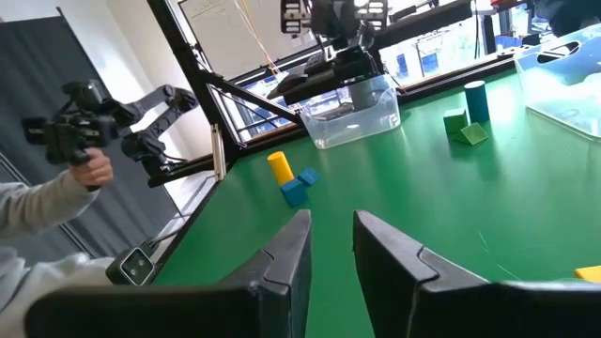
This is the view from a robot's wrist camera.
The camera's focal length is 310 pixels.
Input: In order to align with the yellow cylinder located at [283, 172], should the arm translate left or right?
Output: Easy: left.
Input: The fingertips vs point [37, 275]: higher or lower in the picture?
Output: The fingertips are higher in the picture.
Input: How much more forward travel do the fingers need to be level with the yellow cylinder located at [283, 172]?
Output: That'd be 0.407 metres.
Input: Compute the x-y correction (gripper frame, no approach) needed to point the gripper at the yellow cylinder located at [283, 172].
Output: Shift 0.054 metres to the left and 0.136 metres down.
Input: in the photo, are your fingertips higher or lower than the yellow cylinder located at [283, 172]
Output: The fingertips are lower in the photo.
